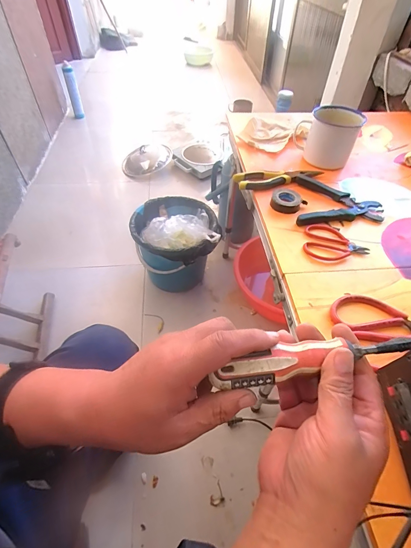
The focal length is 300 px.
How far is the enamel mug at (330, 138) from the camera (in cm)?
64.0
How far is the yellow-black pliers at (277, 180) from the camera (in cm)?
59.9
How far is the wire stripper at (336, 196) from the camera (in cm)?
55.2
